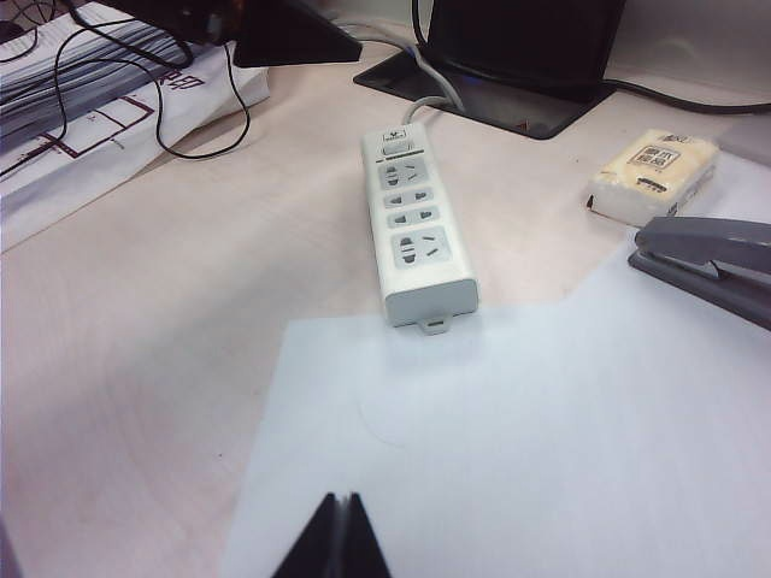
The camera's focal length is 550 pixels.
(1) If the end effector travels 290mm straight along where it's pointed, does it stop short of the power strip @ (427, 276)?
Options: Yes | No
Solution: No
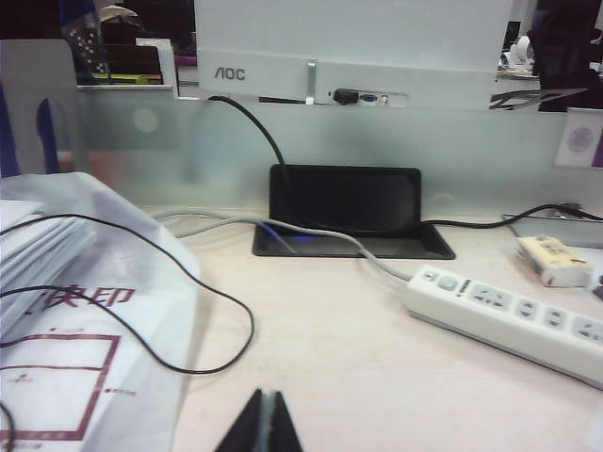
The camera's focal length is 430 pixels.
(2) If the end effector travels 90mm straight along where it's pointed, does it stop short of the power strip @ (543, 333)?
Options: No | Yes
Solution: Yes
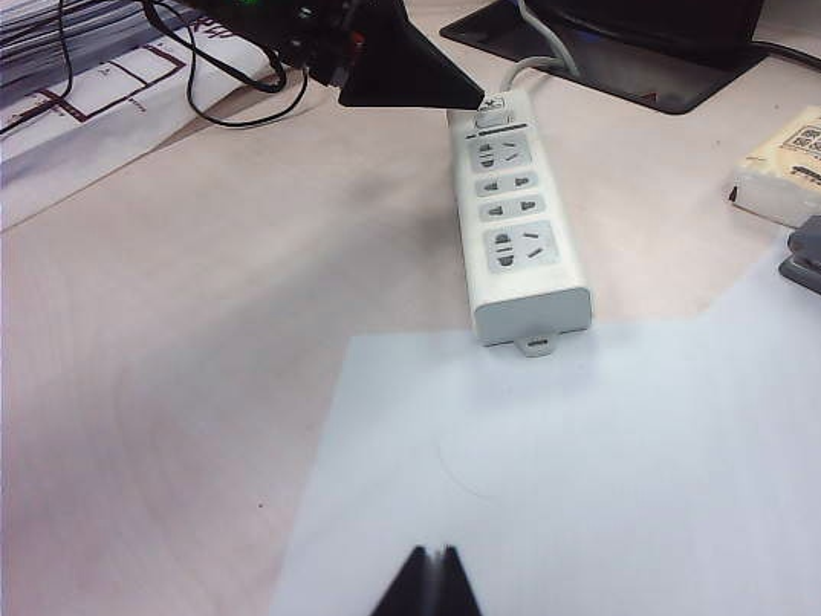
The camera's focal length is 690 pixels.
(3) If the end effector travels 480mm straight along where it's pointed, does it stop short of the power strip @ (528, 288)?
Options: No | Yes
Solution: No
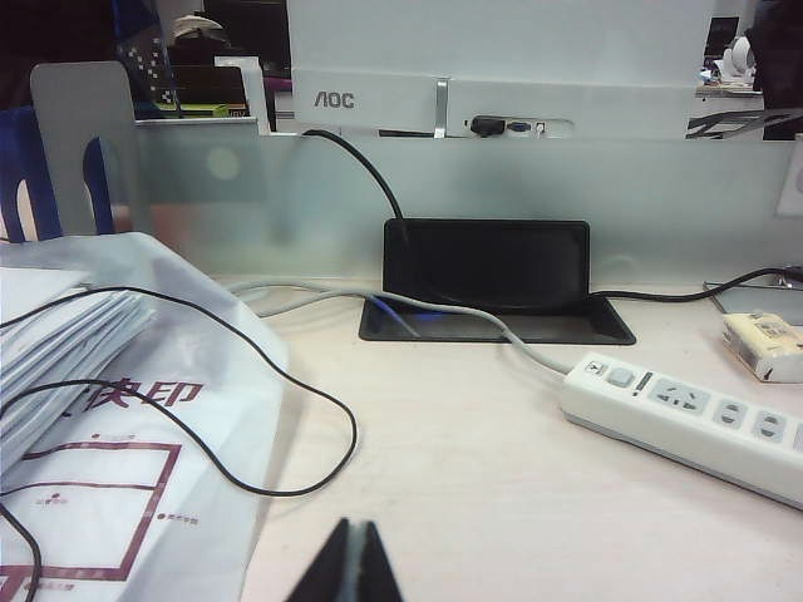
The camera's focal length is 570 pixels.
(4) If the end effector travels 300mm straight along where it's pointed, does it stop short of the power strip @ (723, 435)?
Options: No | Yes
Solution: No
